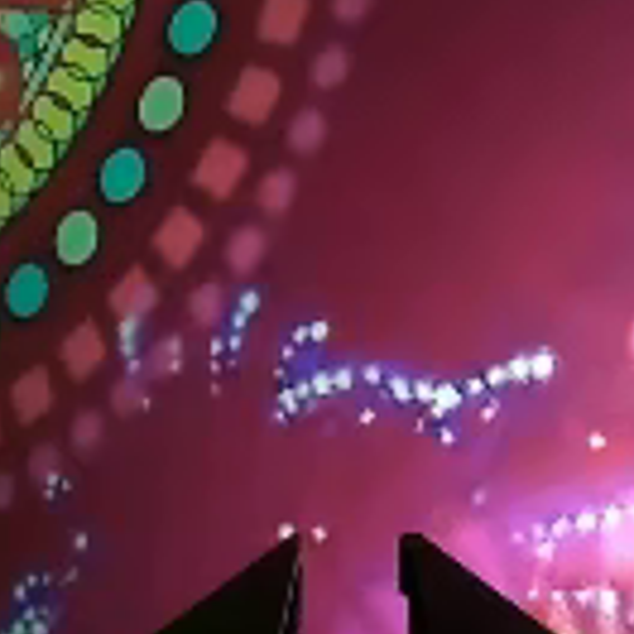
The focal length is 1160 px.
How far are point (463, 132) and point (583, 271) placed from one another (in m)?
0.07

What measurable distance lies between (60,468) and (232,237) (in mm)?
119

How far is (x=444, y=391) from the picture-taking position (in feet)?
1.22

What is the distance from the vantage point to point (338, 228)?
1.321ft

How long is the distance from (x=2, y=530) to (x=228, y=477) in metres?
0.12

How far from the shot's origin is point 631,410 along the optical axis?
1.104 ft

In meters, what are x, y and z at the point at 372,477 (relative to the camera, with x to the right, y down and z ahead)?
(0.018, 0.053, 0.380)

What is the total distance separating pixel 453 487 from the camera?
1.193 ft

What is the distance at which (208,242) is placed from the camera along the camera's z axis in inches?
17.05

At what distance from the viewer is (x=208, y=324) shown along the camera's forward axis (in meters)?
0.43

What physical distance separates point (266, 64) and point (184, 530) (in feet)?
0.57

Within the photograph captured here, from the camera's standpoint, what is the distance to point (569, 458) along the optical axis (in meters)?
0.34

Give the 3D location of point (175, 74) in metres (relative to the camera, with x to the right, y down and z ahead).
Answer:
(-0.055, -0.094, 0.455)

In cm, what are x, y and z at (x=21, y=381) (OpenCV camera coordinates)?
(-12.2, 2.7, 47.7)

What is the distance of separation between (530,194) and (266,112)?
11.2 centimetres

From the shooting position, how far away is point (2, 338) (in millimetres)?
487

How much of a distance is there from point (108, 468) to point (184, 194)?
0.11 metres

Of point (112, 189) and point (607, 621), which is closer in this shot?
point (607, 621)

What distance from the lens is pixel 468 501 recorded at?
14.18 inches
